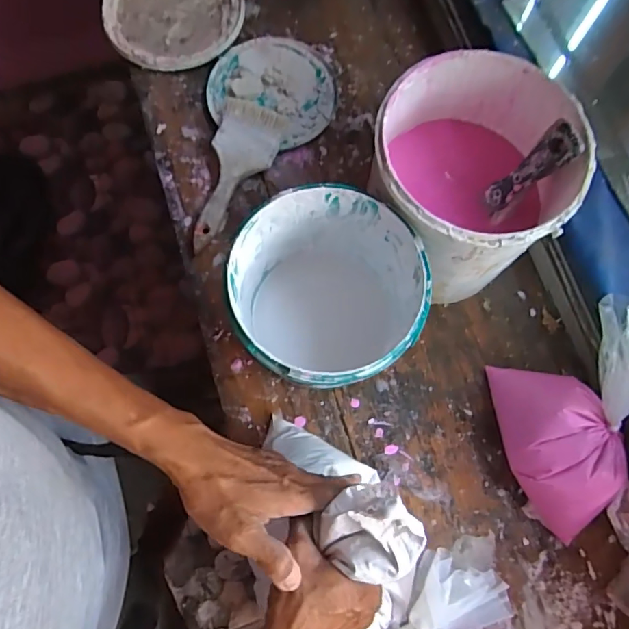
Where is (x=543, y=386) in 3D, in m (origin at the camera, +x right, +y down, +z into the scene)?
(0.238, 0.075, 0.509)

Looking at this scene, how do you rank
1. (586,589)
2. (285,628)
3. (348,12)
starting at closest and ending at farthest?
(285,628), (586,589), (348,12)

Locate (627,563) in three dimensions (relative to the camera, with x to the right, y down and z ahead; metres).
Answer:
(0.317, 0.252, 0.494)

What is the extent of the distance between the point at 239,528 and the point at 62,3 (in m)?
1.386

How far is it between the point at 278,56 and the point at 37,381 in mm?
532

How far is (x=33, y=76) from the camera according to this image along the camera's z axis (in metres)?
1.479

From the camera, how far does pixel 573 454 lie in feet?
1.534

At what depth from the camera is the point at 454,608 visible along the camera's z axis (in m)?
0.421

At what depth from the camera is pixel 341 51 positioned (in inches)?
26.25

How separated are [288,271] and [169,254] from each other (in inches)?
29.63

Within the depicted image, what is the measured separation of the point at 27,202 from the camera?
1442mm

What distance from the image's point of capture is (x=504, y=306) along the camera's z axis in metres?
0.573

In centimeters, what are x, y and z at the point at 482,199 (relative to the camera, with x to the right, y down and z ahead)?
(17.1, -11.7, 50.2)

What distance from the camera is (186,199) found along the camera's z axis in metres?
0.600

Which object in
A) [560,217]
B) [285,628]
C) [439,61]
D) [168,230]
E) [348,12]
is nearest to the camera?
[285,628]

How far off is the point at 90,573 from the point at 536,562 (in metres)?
0.417

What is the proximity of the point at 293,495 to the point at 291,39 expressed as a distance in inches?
23.09

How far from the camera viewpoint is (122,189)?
1436mm

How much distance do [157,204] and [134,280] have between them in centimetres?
22.6

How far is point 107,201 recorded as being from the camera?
1.439 meters

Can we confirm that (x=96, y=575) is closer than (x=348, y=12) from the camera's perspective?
Yes

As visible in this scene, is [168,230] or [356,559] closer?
[356,559]

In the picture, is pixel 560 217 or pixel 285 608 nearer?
pixel 285 608
